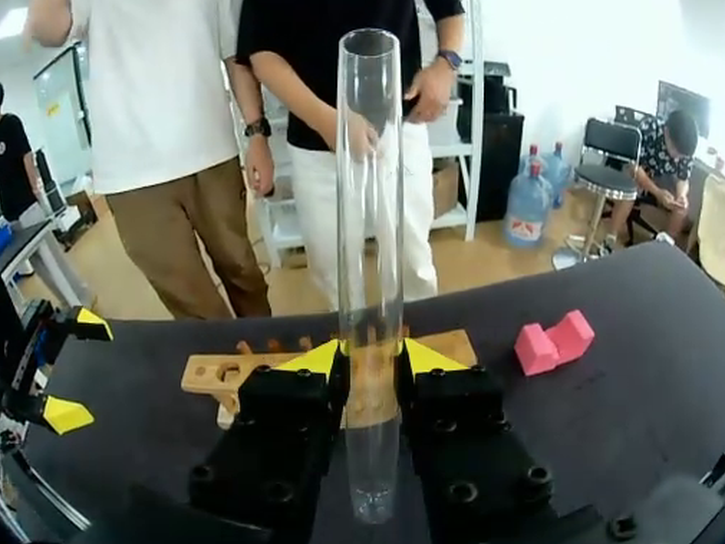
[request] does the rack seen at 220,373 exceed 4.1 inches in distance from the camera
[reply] Yes
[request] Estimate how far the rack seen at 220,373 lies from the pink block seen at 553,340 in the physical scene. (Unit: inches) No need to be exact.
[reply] 13 inches
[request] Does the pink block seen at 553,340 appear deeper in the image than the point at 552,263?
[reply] No
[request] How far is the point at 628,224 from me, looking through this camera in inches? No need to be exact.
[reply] 55 inches
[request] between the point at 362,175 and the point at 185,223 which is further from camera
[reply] The point at 185,223
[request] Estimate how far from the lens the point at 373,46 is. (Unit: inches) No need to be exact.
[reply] 3 inches
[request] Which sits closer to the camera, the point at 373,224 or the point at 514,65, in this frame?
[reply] The point at 373,224
